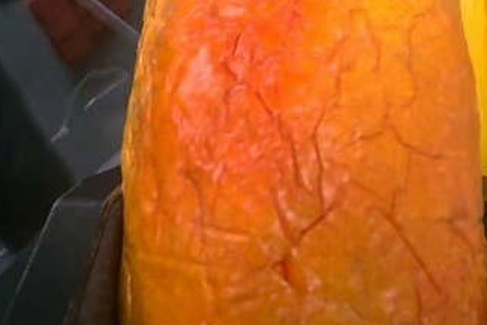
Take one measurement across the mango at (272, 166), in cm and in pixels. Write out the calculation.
True span ≈ 4.1 cm
Endpoints: (122, 166), (478, 166)
Span in the image = 478 - 122 = 356 px
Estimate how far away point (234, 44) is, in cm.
6.6
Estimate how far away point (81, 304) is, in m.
0.061
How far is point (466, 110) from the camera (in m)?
0.068
